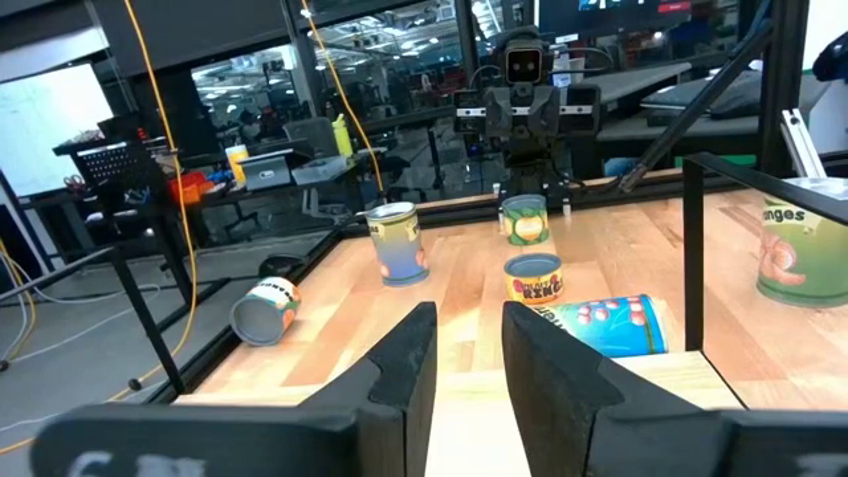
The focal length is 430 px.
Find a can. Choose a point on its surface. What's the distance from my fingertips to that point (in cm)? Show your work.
Where the fingertips would meet: pixel (467, 318), depth ≈ 11.0 cm
Can: pixel (392, 217), depth ≈ 54.6 cm
Forward = object depth − fingertip depth = 54.6 − 11.0 = 43.6 cm
Right of the fingertips ≈ -5.4 cm
Down from the fingertips ≈ -5.1 cm
Total distance = √(forward² + right² + down²) = √(43.6² + (-5.4)² + (-5.1)²) = 44.2 cm
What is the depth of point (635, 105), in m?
1.07
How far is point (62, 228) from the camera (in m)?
3.87
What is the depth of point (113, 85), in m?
3.25
